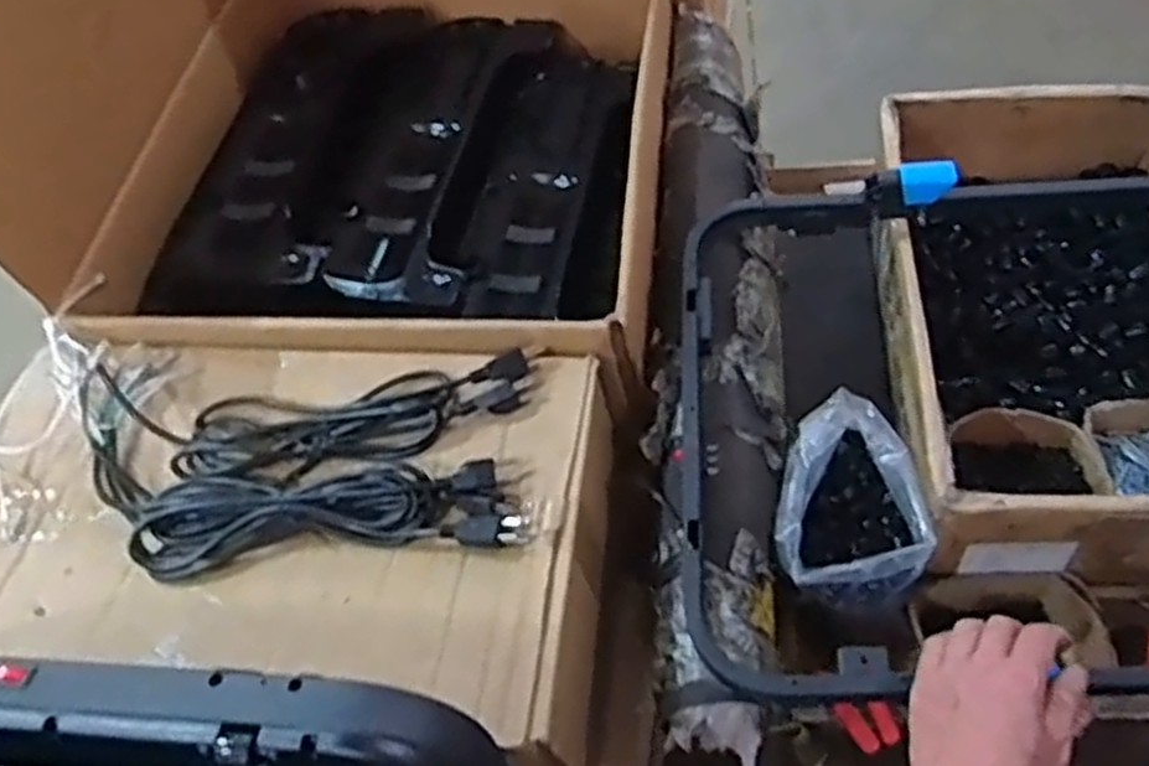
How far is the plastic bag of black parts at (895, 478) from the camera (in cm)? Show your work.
Opposite edges: (844, 387), (844, 603)
Actual size ~ 20.3 cm
Size in the image = 603 - 387 = 216 px
Focal length ~ 930 px
Depth = focal length * actual size / size in the image = 930 * 20.3 / 216 = 87.4 cm
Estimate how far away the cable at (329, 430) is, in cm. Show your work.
Opposite edges: (174, 455), (527, 394)
Actual size ~ 31.0 cm
Size in the image = sqrt((527 - 174)**2 + (455 - 394)**2) = 358 px
Depth = focal length * actual size / size in the image = 930 * 31.0 / 358 = 80.5 cm
